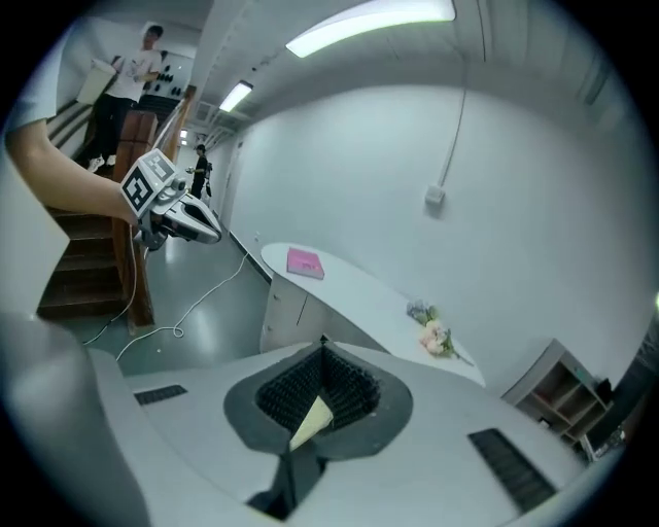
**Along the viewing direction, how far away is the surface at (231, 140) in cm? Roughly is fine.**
279 centimeters

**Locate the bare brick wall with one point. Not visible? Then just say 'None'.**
None

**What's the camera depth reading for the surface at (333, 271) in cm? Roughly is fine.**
80 centimeters

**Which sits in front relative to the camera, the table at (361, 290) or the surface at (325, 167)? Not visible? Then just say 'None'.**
the table at (361, 290)

